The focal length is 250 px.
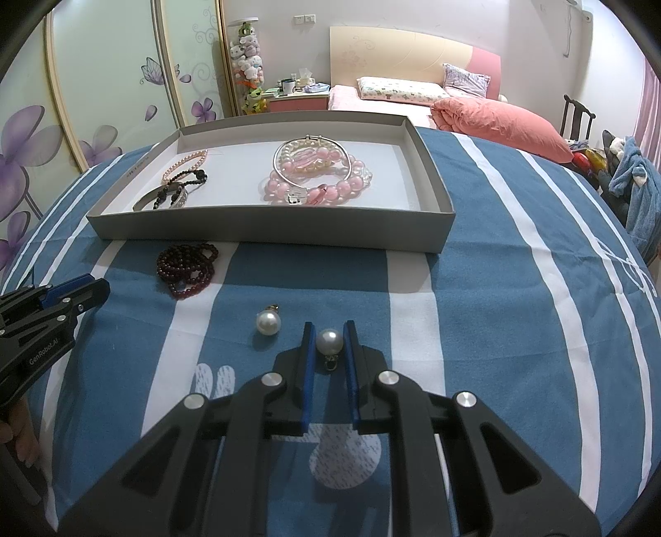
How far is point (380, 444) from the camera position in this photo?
92 mm

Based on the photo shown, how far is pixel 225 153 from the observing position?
10.74 inches

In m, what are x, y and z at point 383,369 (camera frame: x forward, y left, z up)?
(0.086, -0.020, -0.036)

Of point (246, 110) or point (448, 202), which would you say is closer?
point (448, 202)

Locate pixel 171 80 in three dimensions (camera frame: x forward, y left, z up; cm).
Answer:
(94.6, 92.0, 110.3)

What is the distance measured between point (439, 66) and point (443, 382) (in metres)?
2.277

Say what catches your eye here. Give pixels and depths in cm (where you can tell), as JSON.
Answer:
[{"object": "pearl earring", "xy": [329, 340], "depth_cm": 11.8}, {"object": "bed", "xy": [454, 103], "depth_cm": 90.7}, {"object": "wardrobe", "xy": [103, 82]}]

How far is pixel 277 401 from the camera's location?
0.236 feet

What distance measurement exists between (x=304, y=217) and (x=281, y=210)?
0.54 inches

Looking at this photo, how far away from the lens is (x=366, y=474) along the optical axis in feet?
0.274

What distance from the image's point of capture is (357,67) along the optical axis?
4.977 feet

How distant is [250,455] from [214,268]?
13.4cm

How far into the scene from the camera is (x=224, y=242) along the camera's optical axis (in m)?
0.173

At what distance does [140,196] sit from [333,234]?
248 millimetres

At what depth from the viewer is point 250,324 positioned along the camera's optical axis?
5.24 inches

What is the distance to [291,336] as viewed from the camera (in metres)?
0.128

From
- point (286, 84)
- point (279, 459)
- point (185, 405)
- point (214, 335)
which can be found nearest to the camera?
point (185, 405)

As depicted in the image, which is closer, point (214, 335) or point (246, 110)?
point (214, 335)
